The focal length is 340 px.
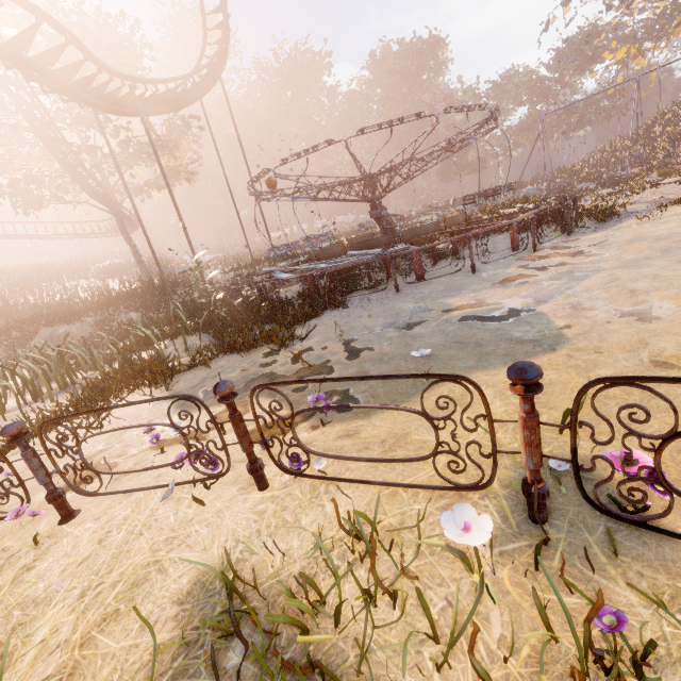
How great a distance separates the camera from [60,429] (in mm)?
5500

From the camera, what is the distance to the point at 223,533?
8.16 ft

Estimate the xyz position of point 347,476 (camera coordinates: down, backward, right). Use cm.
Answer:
(108, -272, 6)

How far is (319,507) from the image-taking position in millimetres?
2469

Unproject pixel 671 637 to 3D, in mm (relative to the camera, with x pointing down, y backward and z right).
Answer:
(1196, -1369, 1333)

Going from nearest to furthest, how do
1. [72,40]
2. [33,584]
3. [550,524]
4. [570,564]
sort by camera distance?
[570,564] < [550,524] < [33,584] < [72,40]

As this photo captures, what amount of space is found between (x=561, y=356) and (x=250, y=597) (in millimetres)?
3640

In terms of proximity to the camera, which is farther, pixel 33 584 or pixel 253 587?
pixel 33 584

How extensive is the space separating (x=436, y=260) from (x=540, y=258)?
4086 millimetres

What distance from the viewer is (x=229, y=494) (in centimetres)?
288

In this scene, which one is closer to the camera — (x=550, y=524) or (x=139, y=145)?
(x=550, y=524)

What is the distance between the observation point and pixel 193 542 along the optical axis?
249 cm

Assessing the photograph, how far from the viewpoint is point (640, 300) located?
14.6 feet

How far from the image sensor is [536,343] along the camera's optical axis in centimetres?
412

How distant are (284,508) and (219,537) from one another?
49 centimetres

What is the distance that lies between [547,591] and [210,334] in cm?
1013

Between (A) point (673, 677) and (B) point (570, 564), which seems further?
(B) point (570, 564)

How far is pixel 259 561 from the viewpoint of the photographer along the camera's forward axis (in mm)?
2195

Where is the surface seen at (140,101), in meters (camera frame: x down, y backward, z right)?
(-10.86, -15.48, -9.07)

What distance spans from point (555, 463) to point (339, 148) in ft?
273

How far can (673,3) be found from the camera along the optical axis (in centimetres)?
3553

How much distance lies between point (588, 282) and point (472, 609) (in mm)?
5838

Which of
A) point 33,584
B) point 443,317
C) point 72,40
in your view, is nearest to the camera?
point 33,584
